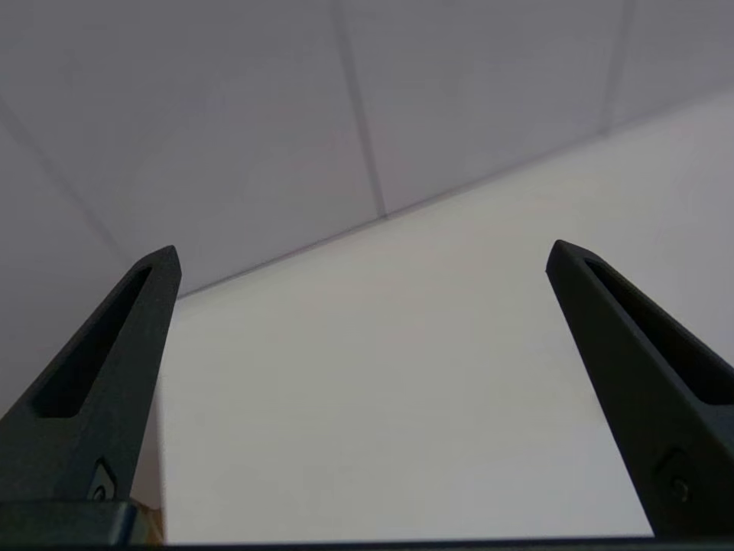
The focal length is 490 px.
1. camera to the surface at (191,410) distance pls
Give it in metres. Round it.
~0.67 metres.
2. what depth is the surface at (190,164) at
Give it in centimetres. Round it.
~65 centimetres.
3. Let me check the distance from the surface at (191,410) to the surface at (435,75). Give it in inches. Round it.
~22 inches.
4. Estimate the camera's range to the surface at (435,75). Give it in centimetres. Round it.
~68 centimetres.
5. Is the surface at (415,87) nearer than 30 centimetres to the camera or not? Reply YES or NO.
NO.
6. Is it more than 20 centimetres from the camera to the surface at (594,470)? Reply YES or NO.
YES.
